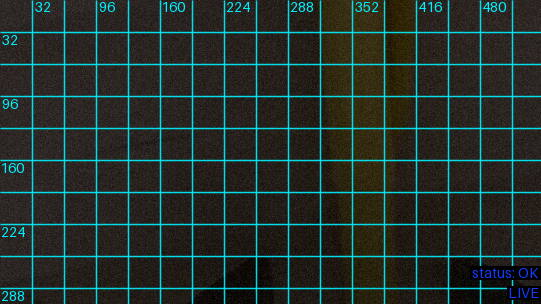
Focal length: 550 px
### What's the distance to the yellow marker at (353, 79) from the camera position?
3.7 in.

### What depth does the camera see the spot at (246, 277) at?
3.6 in.

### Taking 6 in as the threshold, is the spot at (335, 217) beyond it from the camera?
No.

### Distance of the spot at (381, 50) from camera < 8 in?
Yes.

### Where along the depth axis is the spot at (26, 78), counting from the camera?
4.2 in.

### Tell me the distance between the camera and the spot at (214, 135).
4.2 in.

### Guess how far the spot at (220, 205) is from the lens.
4.3 in.

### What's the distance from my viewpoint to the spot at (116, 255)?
4.4 in.

